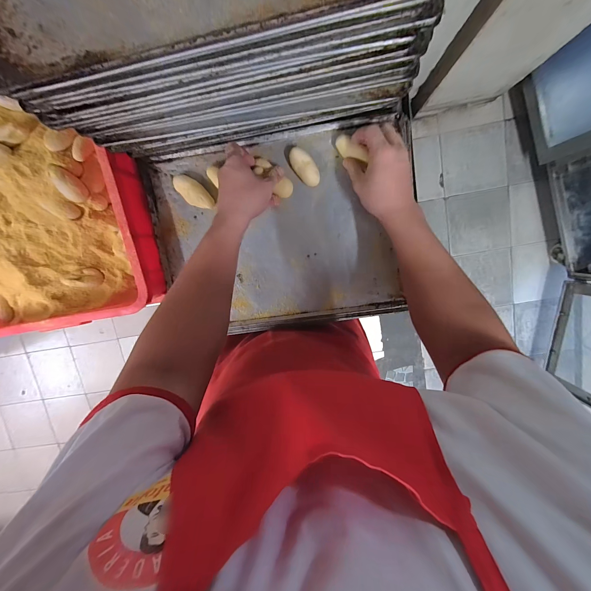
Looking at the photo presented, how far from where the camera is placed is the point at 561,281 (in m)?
1.313

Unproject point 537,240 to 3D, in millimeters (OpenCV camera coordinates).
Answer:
(1264, -288, 1377)

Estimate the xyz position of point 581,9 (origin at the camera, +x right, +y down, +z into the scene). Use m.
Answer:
(0.822, -0.820, 0.757)

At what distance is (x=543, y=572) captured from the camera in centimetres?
13.6

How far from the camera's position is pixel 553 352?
1339 mm

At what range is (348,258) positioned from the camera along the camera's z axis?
484 millimetres

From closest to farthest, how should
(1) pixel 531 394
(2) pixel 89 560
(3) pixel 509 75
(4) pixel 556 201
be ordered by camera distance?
(2) pixel 89 560
(1) pixel 531 394
(3) pixel 509 75
(4) pixel 556 201

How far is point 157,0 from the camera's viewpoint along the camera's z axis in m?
0.260

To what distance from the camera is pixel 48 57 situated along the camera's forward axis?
27.7cm

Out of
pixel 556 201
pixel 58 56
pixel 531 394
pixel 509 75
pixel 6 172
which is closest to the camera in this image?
pixel 531 394

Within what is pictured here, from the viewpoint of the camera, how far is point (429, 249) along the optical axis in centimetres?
34.9

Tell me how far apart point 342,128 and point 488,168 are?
4.260 feet

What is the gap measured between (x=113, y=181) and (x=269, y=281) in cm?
30.5

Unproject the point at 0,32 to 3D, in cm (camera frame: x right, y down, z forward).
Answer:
(-30.6, -27.3, 27.4)

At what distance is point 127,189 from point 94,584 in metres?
0.515

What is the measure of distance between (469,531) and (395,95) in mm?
456

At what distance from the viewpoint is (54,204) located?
0.465 metres

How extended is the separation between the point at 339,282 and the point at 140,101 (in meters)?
0.383

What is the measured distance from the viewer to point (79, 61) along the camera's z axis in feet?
0.899

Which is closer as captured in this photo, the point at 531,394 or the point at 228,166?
the point at 531,394

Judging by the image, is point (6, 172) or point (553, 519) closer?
point (553, 519)

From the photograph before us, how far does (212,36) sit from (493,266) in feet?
5.244

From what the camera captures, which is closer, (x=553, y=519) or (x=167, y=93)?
(x=553, y=519)
